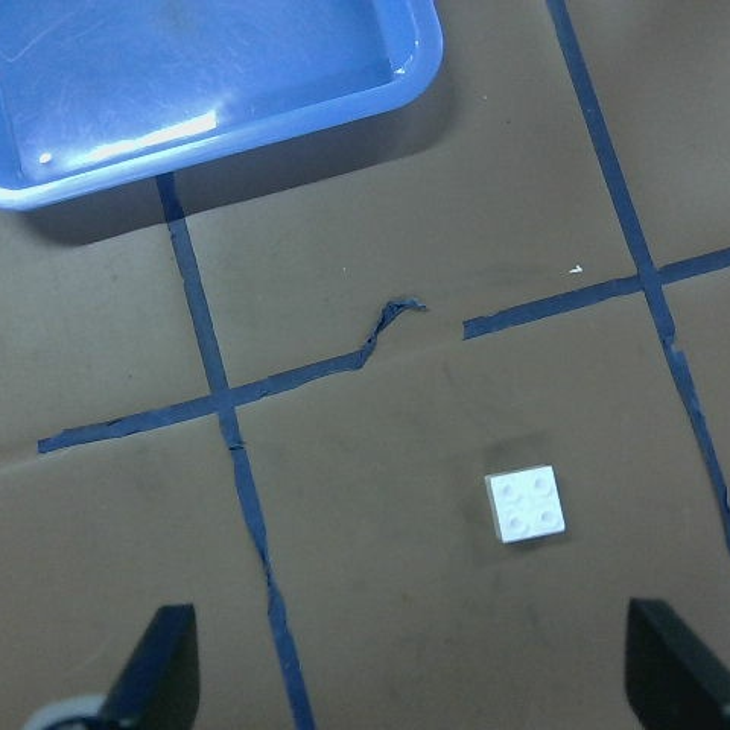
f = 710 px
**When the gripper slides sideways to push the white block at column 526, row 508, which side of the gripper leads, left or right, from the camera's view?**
right

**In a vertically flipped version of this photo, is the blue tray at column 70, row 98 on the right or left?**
left

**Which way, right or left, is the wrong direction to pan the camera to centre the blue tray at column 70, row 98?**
right

